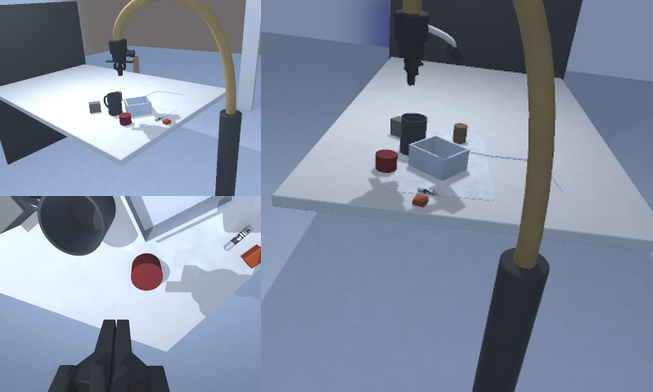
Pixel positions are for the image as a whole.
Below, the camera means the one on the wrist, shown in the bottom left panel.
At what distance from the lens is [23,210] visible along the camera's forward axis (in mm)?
208

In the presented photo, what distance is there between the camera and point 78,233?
0.759ft

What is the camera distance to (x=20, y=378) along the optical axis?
201.4 centimetres

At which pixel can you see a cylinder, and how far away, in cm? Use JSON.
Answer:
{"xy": [146, 272], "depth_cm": 26.2}

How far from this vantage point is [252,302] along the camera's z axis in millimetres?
1135

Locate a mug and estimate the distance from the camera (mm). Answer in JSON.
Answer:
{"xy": [73, 220], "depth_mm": 241}

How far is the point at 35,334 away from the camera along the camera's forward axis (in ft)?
4.855

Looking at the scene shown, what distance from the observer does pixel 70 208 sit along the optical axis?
0.775ft

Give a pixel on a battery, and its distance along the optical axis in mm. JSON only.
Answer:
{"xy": [238, 237], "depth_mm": 251}

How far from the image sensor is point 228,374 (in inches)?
67.97

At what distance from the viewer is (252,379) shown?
1768 millimetres

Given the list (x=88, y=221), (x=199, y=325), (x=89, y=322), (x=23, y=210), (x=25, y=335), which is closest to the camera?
(x=23, y=210)

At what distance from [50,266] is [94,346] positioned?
4.486ft

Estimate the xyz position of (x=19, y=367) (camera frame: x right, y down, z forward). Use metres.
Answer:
(-1.272, 0.838, 1.855)

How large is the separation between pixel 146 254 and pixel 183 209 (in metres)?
0.085

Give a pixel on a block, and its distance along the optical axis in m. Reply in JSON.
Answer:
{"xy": [13, 213], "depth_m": 0.209}

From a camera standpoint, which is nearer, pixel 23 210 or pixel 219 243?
pixel 23 210

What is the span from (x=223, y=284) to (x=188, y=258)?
3.71 inches

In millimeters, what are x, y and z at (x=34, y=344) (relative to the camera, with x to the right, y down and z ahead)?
(-932, 483, 1566)

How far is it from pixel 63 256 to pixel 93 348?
4.648 feet
